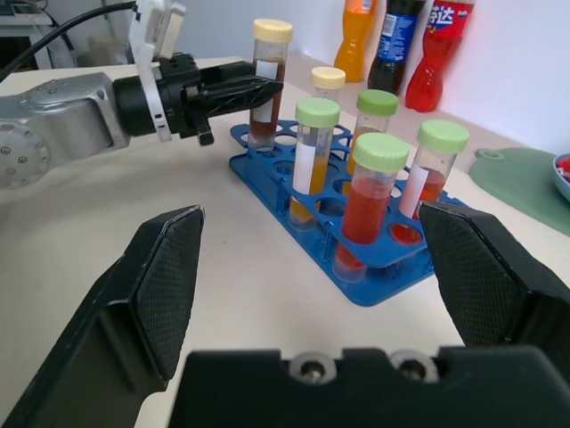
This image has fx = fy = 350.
**Question:** By what amount is the spot at column 204, row 189 deeper than the spot at column 389, row 153?
(A) 16.5 centimetres
(B) 9.0 centimetres
**Answer:** A

**Question:** Along the viewing direction, how far away is the spot at column 533, row 339?
(A) 12.5 centimetres
(B) 8.9 centimetres
(C) 6.3 centimetres
**Answer:** C

**Question:** Estimate how far from the lens the spot at column 153, row 73 is.
(A) 16.2 centimetres
(B) 26.7 centimetres
**Answer:** B

